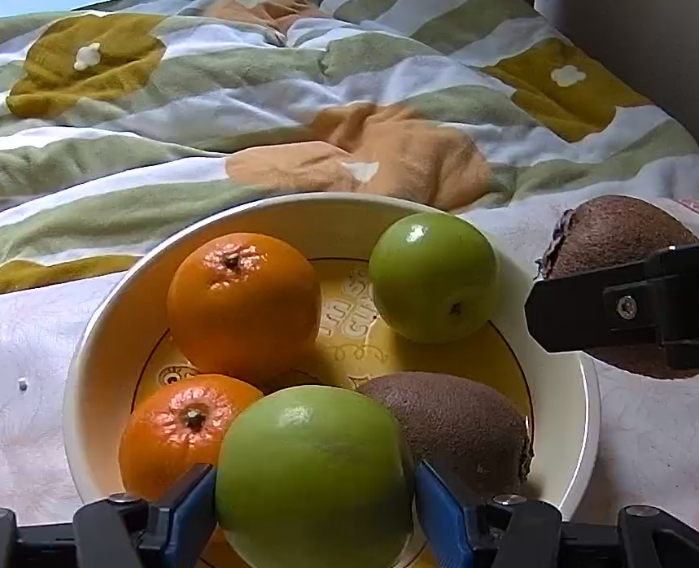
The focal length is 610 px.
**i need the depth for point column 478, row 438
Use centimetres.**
It's 19 centimetres away.

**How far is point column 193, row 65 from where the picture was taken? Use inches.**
About 29 inches from the camera.

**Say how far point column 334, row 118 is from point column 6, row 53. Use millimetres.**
Straight line: 599 millimetres.

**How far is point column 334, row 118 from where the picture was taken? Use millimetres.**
Depth: 731 millimetres.

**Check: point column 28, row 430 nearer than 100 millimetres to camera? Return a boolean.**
False

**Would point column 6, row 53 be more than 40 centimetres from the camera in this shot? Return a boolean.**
True

